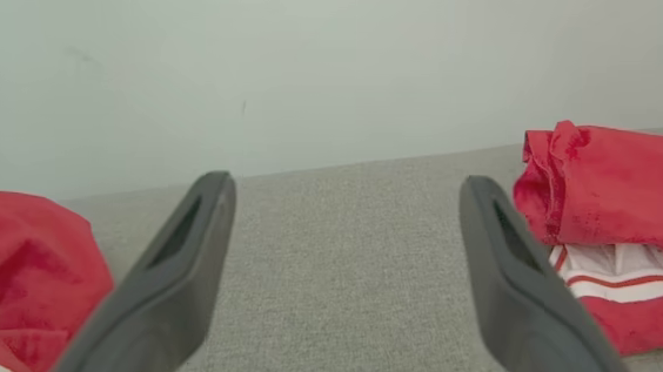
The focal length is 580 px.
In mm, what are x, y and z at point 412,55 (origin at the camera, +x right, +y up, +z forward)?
(88, 143, 626)

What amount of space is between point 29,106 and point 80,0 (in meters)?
0.140

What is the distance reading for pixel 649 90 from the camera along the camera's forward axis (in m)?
0.633

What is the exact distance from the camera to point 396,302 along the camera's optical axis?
0.300m

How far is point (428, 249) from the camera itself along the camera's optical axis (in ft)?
1.101

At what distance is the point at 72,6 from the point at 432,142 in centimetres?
42.0

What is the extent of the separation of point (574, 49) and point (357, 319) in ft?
1.523

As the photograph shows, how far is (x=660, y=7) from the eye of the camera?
0.594m

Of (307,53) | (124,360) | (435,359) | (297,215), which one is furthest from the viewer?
(307,53)

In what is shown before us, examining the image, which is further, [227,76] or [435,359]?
[227,76]

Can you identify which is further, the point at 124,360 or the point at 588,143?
the point at 588,143

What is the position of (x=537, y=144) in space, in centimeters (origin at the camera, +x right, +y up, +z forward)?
(12.6, 2.5, 34.7)

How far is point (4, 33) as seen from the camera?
633 mm

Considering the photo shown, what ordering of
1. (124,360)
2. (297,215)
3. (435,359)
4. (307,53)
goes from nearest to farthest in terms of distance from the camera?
1. (124,360)
2. (435,359)
3. (297,215)
4. (307,53)

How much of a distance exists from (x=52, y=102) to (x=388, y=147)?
38.4 centimetres

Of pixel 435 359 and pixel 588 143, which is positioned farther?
pixel 588 143

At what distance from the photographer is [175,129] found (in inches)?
26.43

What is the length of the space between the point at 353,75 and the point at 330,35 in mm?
50

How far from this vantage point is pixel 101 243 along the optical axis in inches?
16.40

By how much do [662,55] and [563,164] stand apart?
40.5cm

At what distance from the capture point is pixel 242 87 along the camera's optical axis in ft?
2.125

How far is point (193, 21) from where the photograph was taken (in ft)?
2.034

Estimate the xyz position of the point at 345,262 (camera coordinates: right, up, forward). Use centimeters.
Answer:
(0.8, -4.4, 33.7)
